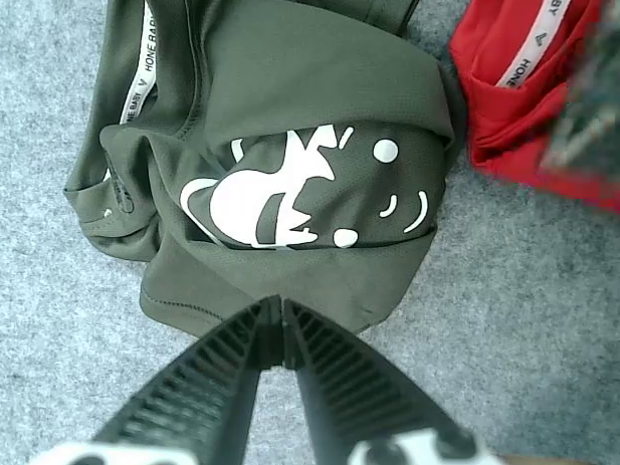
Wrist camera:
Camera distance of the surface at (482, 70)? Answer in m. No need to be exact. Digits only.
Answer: 0.19
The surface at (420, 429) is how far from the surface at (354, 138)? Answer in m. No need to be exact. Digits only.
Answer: 0.13
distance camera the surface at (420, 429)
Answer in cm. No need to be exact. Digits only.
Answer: 8
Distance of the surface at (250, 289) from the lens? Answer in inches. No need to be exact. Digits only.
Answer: 8
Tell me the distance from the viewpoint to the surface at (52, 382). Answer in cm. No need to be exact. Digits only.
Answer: 28
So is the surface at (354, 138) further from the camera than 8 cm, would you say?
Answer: Yes
